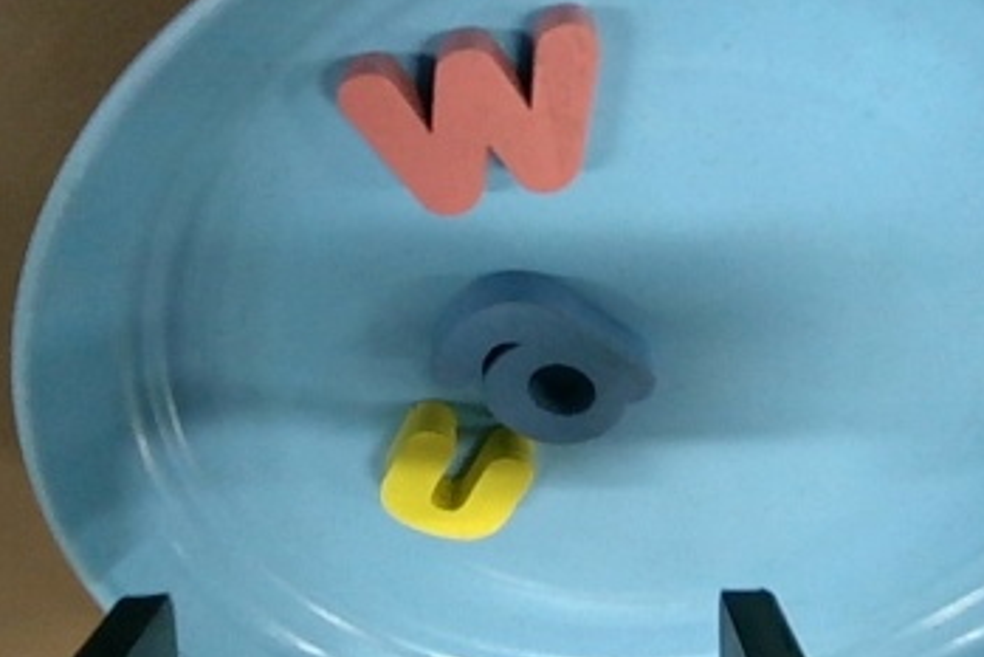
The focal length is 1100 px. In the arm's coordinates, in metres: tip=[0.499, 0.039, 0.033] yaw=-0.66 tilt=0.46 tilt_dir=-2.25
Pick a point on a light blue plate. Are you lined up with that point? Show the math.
Light blue plate: at (971, 204)
Going straight down, the gripper lands at: (457, 485)
Error right in the image ≈ 0.081 m
Error up in the image ≈ 0.051 m
Image right, in the arm's axes = (cos(yaw), sin(yaw)) = (cos(-0.66), sin(-0.66)) = (0.790, -0.613)
Image up, in the arm's axes = (-sin(yaw), cos(yaw)) = (0.613, 0.790)
Move = error right × image right + error up × image up = 0.081 × (0.790, -0.613) + 0.051 × (0.613, 0.790) = (0.095, -0.009) m
New position = tip + move = (0.499, 0.039) + (0.095, -0.009) = (0.594, 0.030) m
Length of the move = √(0.095² + (-0.009)²) = 0.095 m
Lined up (within 0.02 m)? 0.095 ≥ 0.02, so no
